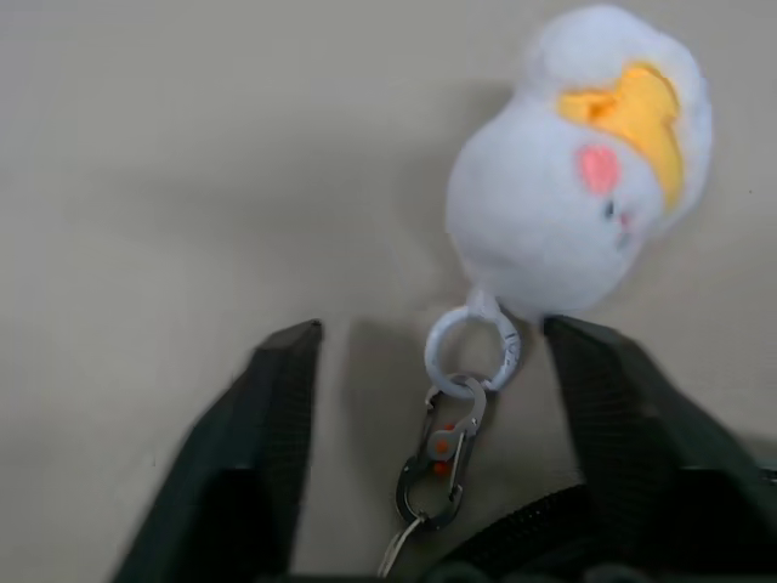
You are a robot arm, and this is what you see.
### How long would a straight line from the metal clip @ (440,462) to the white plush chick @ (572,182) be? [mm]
My estimate is 63 mm.

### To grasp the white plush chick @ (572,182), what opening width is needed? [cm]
It's about 4.4 cm across.

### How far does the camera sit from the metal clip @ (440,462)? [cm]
Somewhere near 10.3 cm.

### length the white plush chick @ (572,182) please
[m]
around 0.069 m

